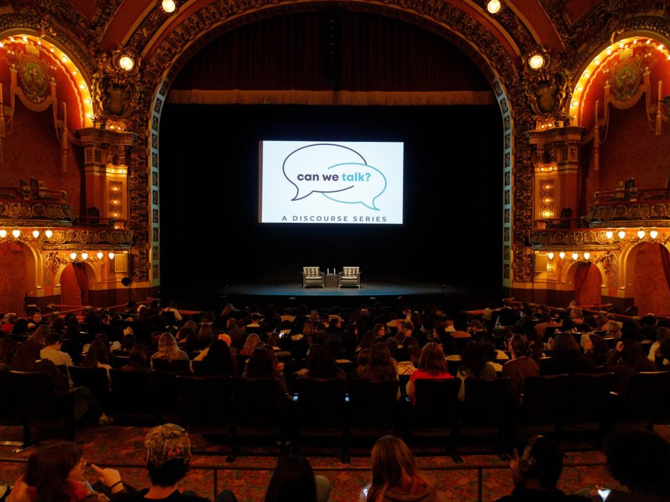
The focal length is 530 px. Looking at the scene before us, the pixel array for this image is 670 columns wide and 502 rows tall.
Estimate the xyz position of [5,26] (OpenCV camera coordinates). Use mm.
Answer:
(-8036, -5496, 12900)

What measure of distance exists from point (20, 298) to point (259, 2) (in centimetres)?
1144

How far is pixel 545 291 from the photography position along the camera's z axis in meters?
16.5

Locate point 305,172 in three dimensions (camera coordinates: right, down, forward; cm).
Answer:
(-99, -264, 1779)

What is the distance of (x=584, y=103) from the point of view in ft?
53.0

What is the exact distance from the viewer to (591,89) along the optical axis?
52.3ft

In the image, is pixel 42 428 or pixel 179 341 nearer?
pixel 42 428

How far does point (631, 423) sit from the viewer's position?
4.99m

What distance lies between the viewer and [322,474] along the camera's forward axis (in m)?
4.49

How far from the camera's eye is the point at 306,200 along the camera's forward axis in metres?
17.7

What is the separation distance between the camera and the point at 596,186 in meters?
16.1

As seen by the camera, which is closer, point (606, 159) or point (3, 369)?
point (3, 369)

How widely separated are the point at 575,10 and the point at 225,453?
53.0ft

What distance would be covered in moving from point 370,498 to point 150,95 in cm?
1663

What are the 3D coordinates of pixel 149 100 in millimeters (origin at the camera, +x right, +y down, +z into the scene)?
(-5869, -4763, 16768)

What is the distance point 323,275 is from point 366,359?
13114 mm

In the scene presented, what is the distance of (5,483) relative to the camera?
13.7 ft

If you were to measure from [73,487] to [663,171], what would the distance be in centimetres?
1529

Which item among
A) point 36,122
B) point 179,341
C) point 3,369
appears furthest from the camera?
point 36,122

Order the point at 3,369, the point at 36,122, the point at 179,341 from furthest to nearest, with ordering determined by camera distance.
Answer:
the point at 36,122 > the point at 179,341 > the point at 3,369

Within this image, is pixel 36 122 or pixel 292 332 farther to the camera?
pixel 36 122

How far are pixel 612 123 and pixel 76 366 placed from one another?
15506 millimetres

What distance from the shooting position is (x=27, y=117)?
1448cm
